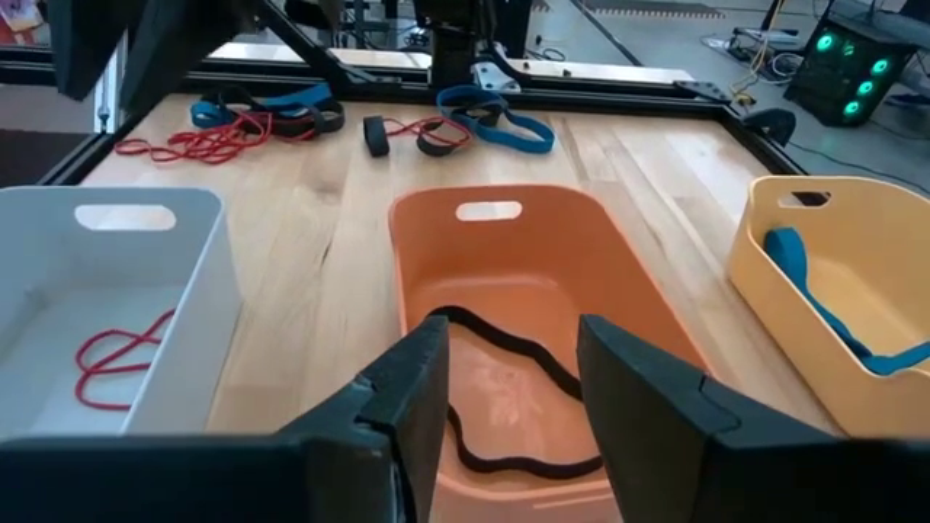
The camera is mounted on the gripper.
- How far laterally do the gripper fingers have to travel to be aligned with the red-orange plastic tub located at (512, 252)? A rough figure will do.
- Something like 1 inch right.
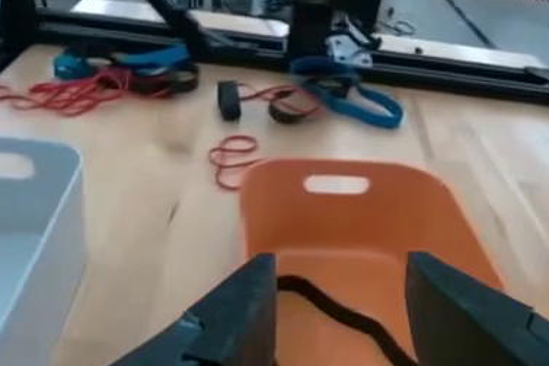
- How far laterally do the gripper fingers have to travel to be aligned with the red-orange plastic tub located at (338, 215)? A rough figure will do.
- Something like 1 inch right.
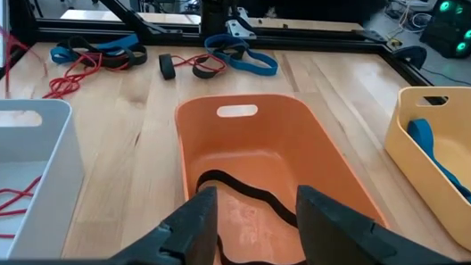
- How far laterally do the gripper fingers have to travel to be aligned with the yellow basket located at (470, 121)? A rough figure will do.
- Something like 12 inches right.
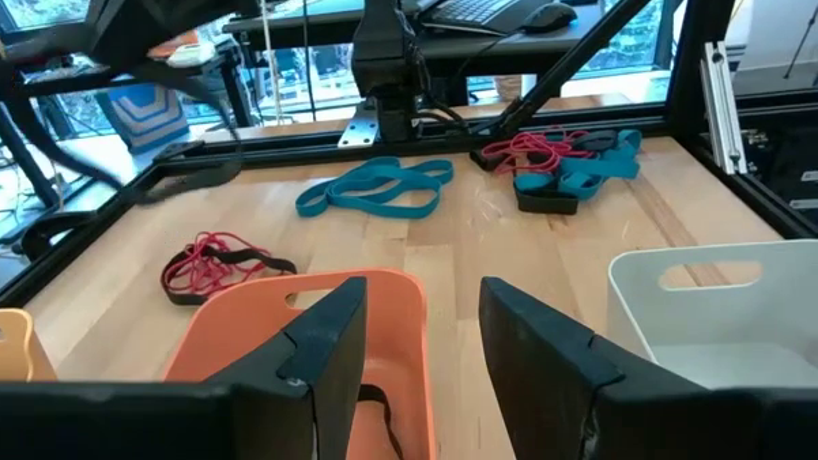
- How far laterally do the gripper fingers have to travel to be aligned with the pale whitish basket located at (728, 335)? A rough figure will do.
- Something like 8 inches right.
